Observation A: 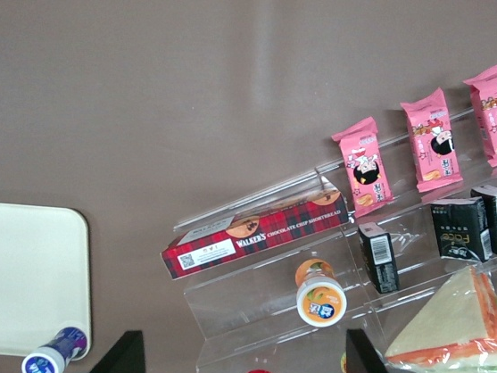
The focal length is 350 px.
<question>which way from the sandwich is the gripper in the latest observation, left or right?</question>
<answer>left</answer>
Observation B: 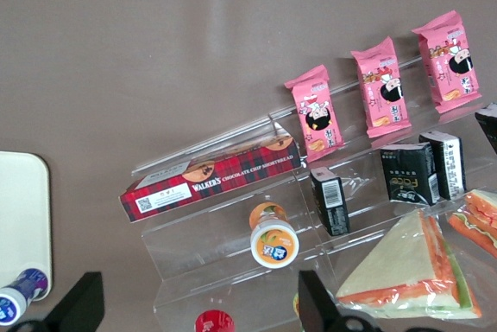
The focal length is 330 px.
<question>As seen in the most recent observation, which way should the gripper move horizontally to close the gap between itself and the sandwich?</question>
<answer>right</answer>
